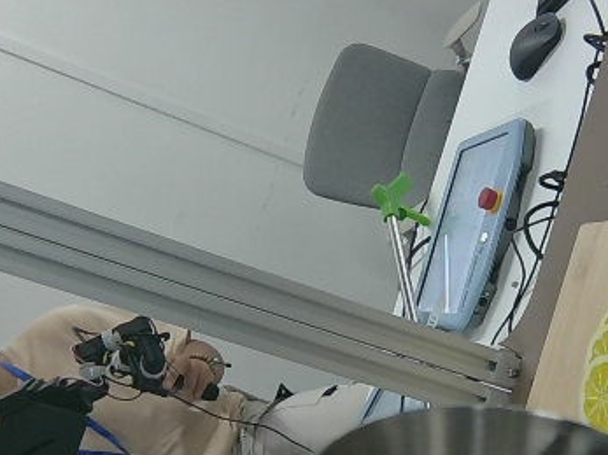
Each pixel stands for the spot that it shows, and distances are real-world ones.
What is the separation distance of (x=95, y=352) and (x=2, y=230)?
2.335 feet

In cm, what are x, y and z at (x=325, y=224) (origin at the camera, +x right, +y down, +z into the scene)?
(7.1, -0.8, 272.0)

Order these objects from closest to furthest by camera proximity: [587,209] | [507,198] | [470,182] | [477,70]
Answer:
[587,209] → [507,198] → [470,182] → [477,70]

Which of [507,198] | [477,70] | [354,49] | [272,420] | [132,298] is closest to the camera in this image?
[132,298]

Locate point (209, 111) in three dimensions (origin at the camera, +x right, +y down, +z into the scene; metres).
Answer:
(-0.293, -0.364, 2.661)

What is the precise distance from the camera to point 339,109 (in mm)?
2135

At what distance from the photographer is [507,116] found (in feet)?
3.99

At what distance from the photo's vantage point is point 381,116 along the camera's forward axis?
2.15 metres

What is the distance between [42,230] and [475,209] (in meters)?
0.67

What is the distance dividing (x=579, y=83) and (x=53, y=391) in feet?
2.82

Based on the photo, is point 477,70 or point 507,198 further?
point 477,70

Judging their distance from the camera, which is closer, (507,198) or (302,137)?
(507,198)

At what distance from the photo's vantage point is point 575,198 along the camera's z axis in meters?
0.70

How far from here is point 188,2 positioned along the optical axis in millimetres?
2686

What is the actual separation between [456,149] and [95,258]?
885 millimetres

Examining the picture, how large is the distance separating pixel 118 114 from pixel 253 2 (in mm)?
568

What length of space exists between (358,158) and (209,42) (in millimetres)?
826

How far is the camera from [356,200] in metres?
2.08

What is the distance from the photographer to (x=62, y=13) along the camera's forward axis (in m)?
2.60

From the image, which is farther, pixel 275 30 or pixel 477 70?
pixel 275 30

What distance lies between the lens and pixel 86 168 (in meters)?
2.58

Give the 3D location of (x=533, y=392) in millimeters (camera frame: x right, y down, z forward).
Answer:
(181, 131, 624)

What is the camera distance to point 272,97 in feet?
8.90
